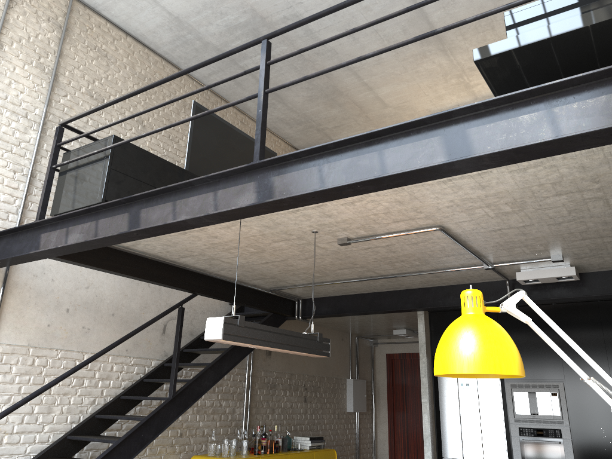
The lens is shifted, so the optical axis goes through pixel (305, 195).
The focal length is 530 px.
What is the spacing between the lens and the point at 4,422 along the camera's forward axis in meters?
4.30

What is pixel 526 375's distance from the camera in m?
5.73

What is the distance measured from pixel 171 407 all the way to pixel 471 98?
5.41m

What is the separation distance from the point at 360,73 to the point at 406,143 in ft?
15.3

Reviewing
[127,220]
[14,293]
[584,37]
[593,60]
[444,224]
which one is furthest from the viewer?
[14,293]

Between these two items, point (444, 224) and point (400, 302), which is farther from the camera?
point (400, 302)

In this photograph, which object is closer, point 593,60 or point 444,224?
point 593,60

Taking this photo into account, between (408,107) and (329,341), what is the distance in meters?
4.77

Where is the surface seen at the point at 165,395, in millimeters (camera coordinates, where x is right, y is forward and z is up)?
(-1511, 5702, -2159)

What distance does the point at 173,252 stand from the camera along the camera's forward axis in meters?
4.43

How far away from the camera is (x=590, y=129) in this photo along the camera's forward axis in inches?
73.6

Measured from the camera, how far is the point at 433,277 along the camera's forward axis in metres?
5.04

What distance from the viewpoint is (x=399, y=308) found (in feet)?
18.2

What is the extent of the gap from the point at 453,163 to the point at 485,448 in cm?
476

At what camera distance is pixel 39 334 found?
467cm

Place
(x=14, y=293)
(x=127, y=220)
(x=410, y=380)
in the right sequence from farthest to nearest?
1. (x=410, y=380)
2. (x=14, y=293)
3. (x=127, y=220)

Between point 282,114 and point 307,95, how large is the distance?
65cm

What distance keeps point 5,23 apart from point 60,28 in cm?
58

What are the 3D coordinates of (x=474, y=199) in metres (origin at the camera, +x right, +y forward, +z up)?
(0.99, 3.11, -0.02)

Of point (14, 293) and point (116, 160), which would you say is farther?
point (14, 293)

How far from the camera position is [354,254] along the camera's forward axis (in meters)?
4.33

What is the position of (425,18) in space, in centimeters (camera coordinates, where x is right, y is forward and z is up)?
(131, 581, 194)

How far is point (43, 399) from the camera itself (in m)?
4.60
